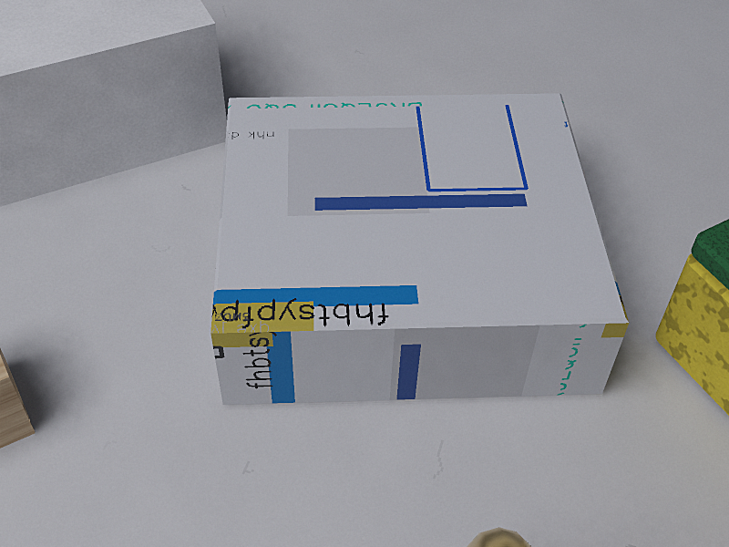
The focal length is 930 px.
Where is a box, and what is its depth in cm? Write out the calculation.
Position in the image: (409, 252)
Edges: (216, 251), (605, 245)
Span in the image = sqrt((605 - 216)^2 + (251 - 245)^2) = 389 px
Physical span ≈ 9.0 cm
Distance = focal length * physical span / span in the image = 930 * 9.0 / 389 = 21.5 cm
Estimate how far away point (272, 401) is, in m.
0.22
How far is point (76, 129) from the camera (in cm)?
25.5
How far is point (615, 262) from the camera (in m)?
0.25
